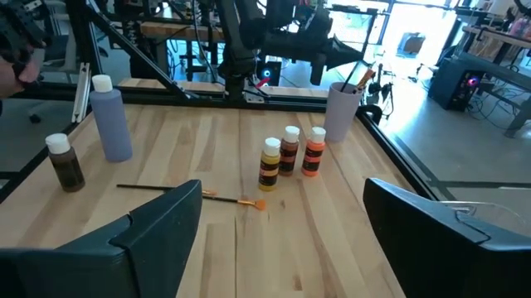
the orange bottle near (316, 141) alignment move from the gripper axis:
8.7 centimetres to the right, 11.4 centimetres down
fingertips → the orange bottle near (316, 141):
40.5 centimetres
